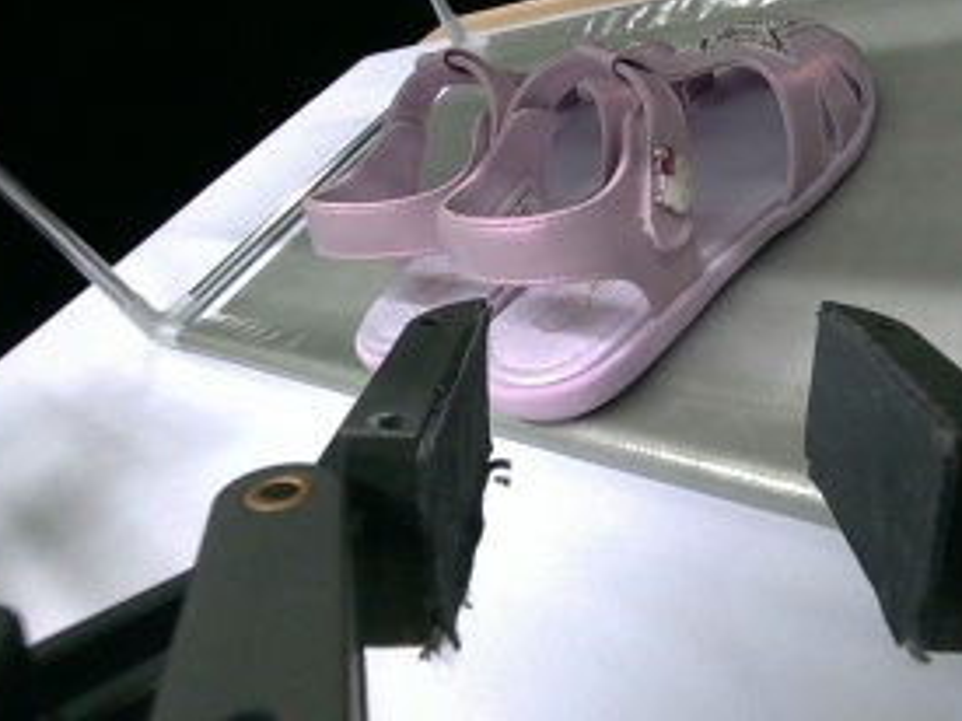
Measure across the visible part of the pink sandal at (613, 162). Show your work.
Physical size: about 8.2 cm
Edge pixels: (530, 77), (726, 278)
Size in the image = sqrt((726 - 530)^2 + (278 - 77)^2) = 281 px
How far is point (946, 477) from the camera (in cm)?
6.9
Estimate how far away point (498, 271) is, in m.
0.180
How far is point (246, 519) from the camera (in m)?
0.062
